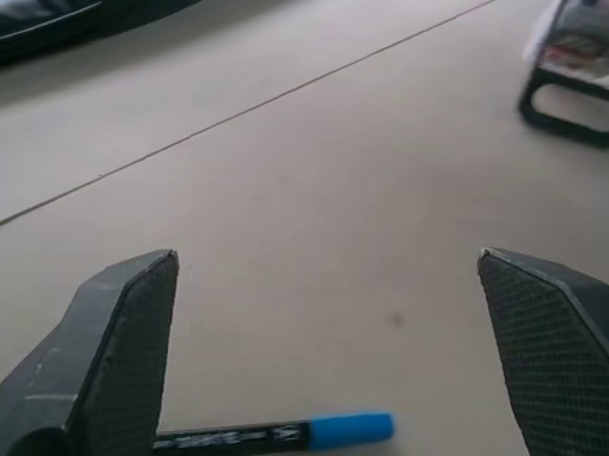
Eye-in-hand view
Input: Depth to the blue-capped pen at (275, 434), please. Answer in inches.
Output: Roughly 7.4 in.
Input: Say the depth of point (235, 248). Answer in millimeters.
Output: Somewhere near 256 mm.
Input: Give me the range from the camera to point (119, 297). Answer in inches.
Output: Approximately 2.9 in.
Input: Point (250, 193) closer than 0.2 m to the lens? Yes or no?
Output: no
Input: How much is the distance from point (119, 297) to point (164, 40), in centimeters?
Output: Approximately 34.4 cm.
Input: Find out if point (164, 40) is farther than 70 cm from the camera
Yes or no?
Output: no
